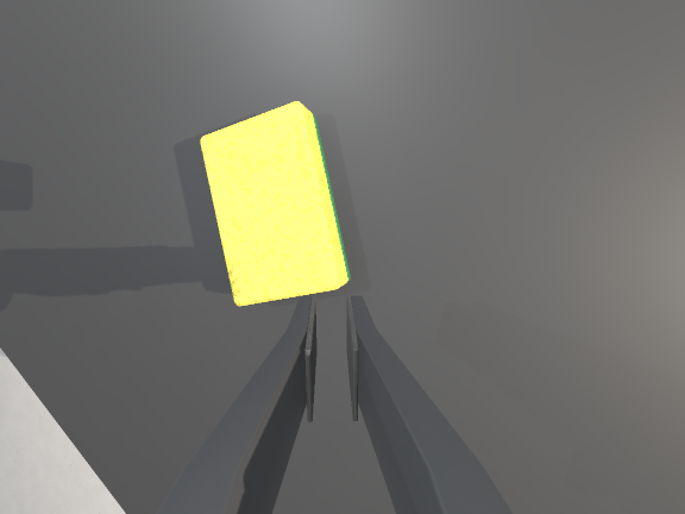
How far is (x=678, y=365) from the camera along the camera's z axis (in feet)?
0.57

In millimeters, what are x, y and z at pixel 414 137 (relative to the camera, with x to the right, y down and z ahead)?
(42, -71, 195)

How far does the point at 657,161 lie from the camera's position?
0.546 feet

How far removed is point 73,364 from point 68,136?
200mm

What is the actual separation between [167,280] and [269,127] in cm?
14.7

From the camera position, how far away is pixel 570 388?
18.6 centimetres

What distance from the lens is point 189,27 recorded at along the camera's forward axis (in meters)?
0.23

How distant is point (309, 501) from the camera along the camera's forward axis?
236 millimetres

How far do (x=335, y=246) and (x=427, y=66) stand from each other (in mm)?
117

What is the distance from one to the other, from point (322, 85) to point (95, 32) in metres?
0.20

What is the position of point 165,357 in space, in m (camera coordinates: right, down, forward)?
(-0.141, 0.079, 0.260)

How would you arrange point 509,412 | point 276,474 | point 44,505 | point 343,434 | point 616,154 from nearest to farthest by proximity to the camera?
point 276,474 → point 616,154 → point 509,412 → point 343,434 → point 44,505

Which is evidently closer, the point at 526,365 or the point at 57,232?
the point at 526,365

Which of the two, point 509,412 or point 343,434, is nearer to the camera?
point 509,412

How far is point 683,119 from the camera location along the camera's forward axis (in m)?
0.16

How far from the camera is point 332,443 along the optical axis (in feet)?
0.75

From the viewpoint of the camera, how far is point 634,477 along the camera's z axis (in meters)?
0.18
